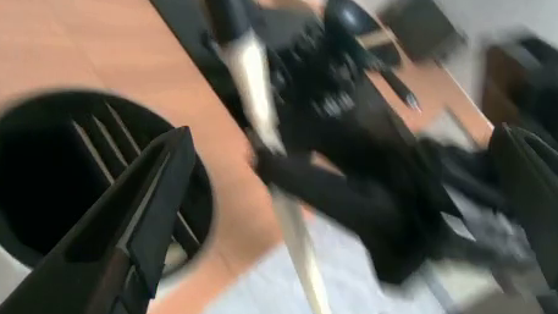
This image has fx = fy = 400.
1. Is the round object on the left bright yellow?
No, the round object on the left is black.
2. Say whether pixel column 226, row 147 is located less than 0.3 m from the camera that shot this. Answer in JSON.
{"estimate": false}
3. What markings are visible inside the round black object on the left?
Thin, pale, roughly parallel lines are visible inside it.
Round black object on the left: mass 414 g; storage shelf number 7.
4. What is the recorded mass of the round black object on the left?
The recorded mass of the round black object is 414 g.
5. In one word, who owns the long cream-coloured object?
Unknown
6. Which has more distance from the camera: pixel column 204, row 78 or the spot located at column 71, row 196? Answer in JSON.
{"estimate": "pixel column 204, row 78"}
